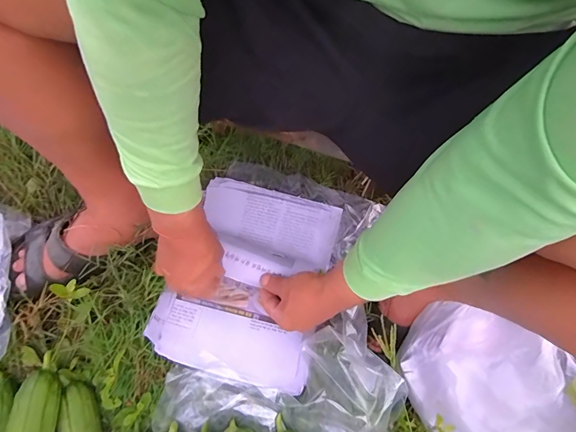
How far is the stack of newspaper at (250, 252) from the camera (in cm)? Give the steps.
Opposite edges: (268, 189), (219, 376)
Physical size ≈ 29.4 cm
Size in the image = sqrt((268 - 219)^2 + (376 - 189)^2) = 193 px
Focal length ≈ 360 px
Depth = focal length * physical size / size in the image = 360 * 29.4 / 193 = 54.8 cm
